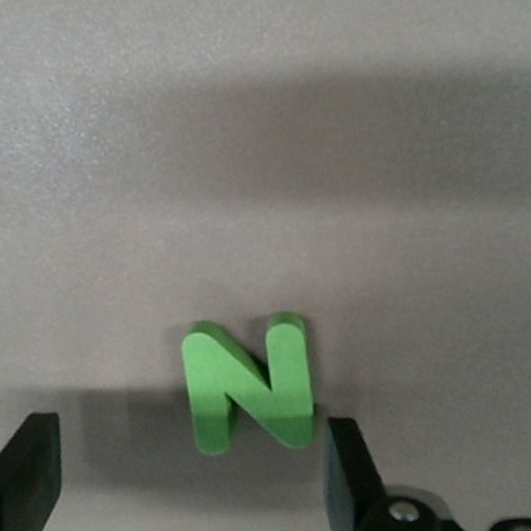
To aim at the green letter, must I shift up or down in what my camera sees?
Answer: Up.
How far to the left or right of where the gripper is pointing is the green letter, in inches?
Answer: Right 0.3 inches.
